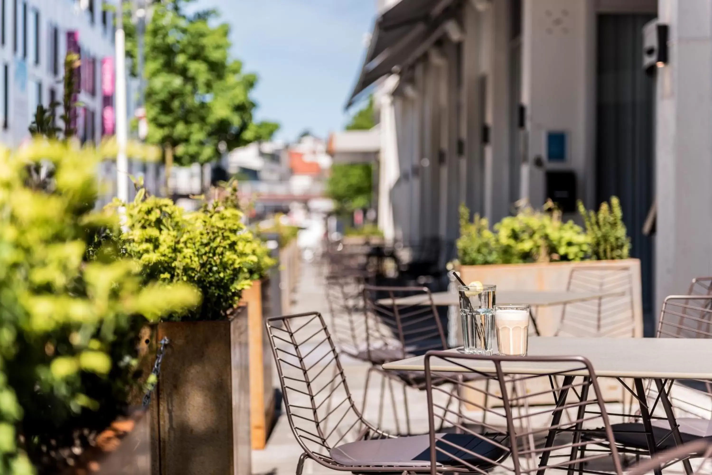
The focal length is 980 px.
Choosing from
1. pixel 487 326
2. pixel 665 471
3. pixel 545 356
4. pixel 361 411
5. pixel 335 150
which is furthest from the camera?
pixel 335 150

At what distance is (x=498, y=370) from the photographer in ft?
7.77

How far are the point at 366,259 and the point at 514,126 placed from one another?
4748mm

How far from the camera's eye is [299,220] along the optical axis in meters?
66.2

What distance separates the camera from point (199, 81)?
94.4 ft

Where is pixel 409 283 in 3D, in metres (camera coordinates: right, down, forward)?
(0.88, 0.75, 16.09)

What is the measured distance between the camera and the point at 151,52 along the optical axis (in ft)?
94.6

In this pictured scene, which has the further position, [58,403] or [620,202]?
[620,202]

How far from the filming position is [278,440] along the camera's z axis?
553 centimetres

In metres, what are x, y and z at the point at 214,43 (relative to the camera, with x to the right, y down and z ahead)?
(-4.14, -5.69, 28.91)

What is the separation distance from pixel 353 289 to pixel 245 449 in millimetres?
10486

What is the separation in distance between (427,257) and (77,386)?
17852 millimetres

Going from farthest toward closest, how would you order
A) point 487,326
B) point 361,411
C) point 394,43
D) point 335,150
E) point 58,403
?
point 335,150 > point 394,43 > point 361,411 > point 487,326 > point 58,403

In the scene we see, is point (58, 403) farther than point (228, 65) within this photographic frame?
No

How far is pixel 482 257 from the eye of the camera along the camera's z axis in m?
7.21

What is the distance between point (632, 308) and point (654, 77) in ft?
12.3

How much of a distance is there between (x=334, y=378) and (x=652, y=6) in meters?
9.12

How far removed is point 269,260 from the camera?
5.81 m

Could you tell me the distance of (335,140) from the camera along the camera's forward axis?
29297mm

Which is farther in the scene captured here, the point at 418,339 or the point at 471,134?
the point at 471,134

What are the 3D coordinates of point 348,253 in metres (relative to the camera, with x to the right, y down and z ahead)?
(-0.13, 0.27, 17.41)

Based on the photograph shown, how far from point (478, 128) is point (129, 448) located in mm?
15983

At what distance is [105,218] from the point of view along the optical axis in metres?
1.77
